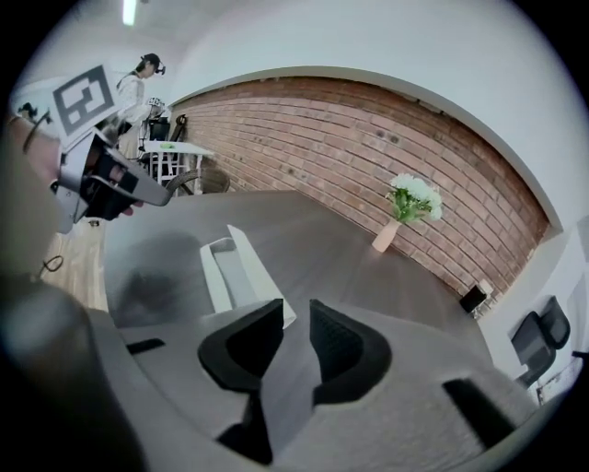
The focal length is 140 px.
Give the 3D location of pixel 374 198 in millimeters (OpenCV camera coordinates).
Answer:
(369, -155, 598)

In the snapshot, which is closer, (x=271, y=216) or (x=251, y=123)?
(x=271, y=216)

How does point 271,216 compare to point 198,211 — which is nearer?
point 198,211

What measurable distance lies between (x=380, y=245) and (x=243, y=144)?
114.3 centimetres

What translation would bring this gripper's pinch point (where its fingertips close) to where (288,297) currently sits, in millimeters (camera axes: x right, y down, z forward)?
(-4, 47, 94)

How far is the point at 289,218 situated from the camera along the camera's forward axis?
0.436m

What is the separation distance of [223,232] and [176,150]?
1196mm

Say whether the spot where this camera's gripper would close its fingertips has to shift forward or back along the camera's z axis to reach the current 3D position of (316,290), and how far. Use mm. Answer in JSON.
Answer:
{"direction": "forward", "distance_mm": 124}

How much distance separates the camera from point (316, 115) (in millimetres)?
630

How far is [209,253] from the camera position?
194mm

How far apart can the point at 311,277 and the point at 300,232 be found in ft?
0.521

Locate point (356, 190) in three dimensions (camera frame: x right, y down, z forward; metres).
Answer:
(0.296, -0.201, 0.633)

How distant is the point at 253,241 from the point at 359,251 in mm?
325

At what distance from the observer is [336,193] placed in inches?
27.12

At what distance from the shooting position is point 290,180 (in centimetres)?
81.4

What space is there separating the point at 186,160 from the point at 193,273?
142.1cm

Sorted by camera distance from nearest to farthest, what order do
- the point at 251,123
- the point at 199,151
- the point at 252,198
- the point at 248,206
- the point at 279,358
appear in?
the point at 279,358 → the point at 248,206 → the point at 252,198 → the point at 251,123 → the point at 199,151

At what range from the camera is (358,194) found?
633 millimetres

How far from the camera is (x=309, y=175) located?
742 millimetres

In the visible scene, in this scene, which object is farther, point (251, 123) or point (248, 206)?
point (251, 123)

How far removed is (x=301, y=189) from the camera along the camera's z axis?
79.0 cm

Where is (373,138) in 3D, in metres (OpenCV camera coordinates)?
(0.359, -0.431, 0.528)

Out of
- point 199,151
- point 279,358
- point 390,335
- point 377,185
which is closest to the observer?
point 279,358

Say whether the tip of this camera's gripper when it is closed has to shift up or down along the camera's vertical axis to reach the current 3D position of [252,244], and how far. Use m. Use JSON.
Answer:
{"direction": "up", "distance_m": 0.027}

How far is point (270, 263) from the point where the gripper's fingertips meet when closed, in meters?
0.147

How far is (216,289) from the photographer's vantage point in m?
0.156

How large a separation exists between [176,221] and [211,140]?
148.6cm
